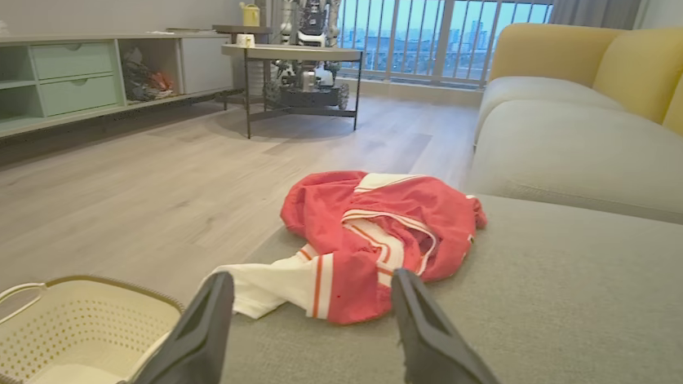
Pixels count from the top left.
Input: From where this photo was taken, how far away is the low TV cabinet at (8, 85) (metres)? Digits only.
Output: 1.57
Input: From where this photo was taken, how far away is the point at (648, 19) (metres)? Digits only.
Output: 2.95
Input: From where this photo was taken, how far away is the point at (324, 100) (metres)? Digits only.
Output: 3.06
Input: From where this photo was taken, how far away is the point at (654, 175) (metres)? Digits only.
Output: 0.77
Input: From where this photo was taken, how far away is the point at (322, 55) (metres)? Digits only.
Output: 2.29
